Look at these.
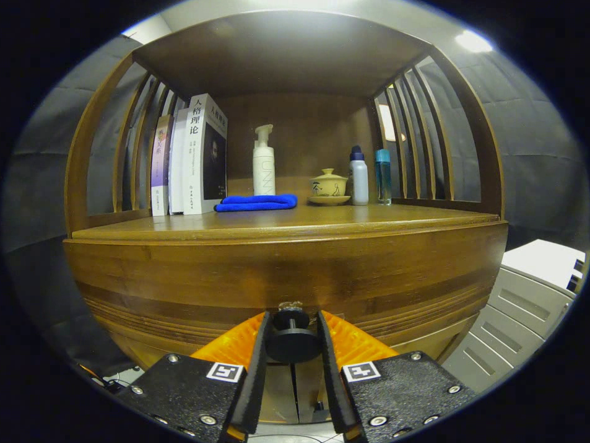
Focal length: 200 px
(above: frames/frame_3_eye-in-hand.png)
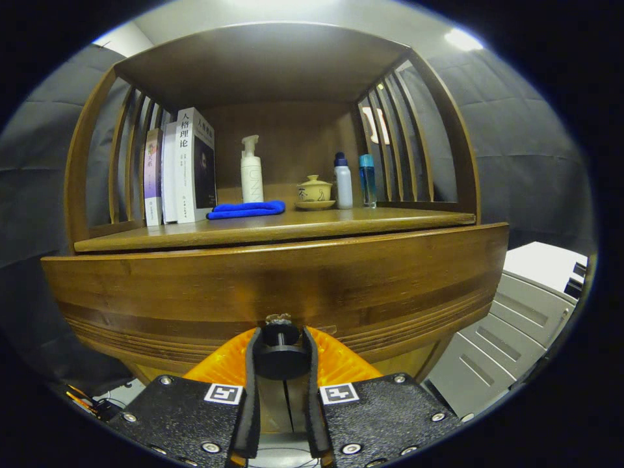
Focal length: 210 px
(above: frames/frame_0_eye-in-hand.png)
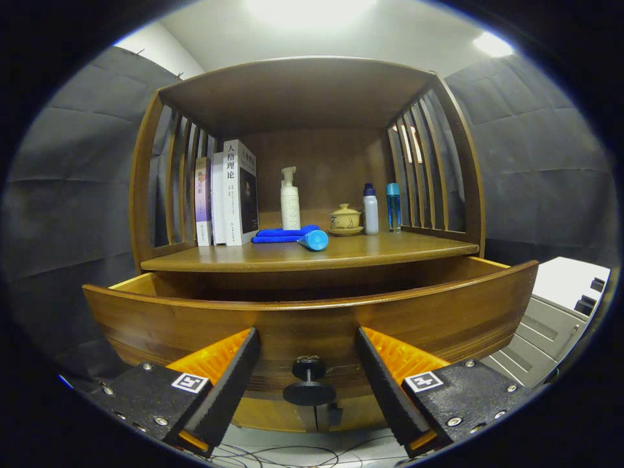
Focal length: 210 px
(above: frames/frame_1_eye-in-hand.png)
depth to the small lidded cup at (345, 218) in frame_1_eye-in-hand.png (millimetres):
483
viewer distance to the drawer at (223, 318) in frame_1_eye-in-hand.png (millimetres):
142
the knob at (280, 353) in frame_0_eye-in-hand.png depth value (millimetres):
109
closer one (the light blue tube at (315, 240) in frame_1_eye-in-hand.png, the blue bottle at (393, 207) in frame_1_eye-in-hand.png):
light blue tube
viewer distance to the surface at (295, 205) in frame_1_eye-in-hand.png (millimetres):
500
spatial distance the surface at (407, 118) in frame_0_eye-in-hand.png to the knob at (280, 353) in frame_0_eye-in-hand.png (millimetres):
457
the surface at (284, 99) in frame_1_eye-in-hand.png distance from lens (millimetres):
386
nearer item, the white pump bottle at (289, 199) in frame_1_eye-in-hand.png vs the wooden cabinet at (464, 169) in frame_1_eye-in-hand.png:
wooden cabinet
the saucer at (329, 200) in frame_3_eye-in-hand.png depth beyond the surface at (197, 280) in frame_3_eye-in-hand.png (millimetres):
243
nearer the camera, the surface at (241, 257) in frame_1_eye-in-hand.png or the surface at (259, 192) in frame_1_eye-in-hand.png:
surface at (241, 257) in frame_1_eye-in-hand.png
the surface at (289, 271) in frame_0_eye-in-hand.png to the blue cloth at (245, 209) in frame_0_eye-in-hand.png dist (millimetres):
266
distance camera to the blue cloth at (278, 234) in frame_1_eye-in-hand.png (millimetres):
461
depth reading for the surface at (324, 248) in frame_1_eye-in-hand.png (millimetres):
330
